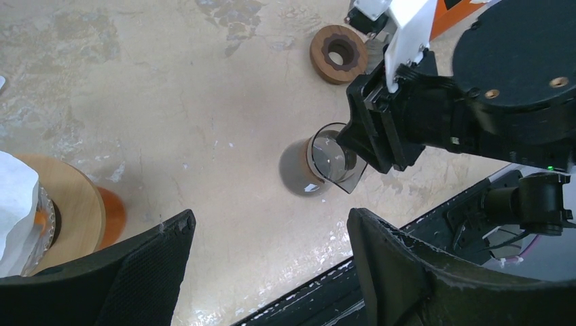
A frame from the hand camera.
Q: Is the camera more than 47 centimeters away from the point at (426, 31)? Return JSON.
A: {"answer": false}
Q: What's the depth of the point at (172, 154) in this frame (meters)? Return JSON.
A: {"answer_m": 0.409}
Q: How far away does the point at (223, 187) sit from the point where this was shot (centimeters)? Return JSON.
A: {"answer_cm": 42.0}
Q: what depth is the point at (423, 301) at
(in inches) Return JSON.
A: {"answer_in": 3.1}
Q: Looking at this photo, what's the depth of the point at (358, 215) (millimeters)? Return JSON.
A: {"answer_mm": 141}
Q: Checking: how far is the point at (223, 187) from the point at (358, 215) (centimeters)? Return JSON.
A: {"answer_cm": 30.8}
